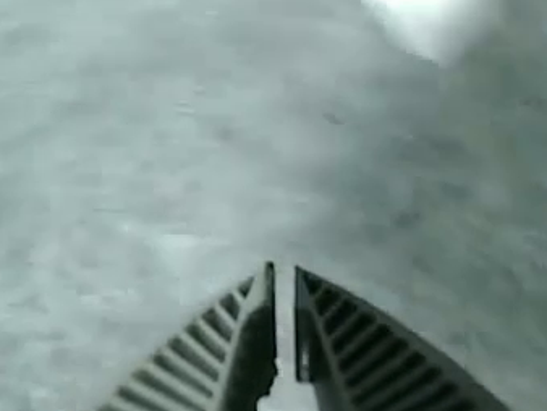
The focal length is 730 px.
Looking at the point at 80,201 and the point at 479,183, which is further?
the point at 80,201

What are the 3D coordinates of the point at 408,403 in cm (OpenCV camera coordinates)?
(1.7, 2.5, 9.3)

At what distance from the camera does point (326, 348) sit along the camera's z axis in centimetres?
10.7

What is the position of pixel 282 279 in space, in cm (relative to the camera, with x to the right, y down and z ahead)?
(0.2, 1.7, 17.3)

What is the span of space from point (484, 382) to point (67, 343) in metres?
0.099

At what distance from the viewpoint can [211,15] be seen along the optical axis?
184mm

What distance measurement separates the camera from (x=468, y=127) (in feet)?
0.549

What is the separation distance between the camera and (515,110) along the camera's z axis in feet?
0.542

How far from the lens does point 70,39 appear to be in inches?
7.53

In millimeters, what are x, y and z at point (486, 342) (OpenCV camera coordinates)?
(48, 31, 162)

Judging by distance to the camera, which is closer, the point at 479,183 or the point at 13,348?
the point at 479,183

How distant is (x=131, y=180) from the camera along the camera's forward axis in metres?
0.184

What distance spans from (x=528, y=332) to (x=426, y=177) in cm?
4.2

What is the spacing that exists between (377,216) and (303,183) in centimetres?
1.9

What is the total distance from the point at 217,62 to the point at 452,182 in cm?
6.5

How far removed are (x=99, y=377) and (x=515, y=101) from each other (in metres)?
0.118

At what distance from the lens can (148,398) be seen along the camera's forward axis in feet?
0.316

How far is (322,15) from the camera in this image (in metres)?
0.178

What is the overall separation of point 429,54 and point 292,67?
34 millimetres

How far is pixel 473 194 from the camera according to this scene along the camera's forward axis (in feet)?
0.544
